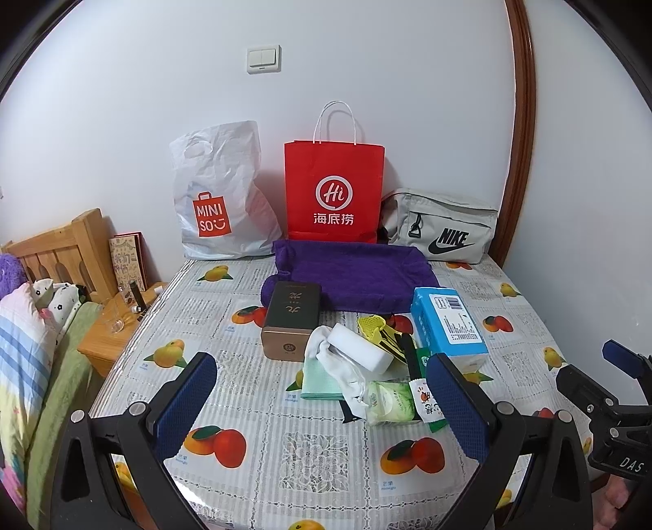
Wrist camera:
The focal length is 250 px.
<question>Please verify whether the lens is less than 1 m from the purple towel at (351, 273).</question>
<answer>Yep.</answer>
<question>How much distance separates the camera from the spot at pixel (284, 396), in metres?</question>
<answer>0.315 m.</answer>
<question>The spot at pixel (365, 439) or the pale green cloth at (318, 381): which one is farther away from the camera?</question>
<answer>The pale green cloth at (318, 381).</answer>
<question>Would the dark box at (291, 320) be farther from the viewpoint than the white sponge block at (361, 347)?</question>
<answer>Yep.</answer>
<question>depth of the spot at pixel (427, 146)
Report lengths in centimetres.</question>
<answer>59.8 cm.</answer>
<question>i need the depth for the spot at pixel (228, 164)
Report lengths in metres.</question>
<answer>0.450 m.</answer>
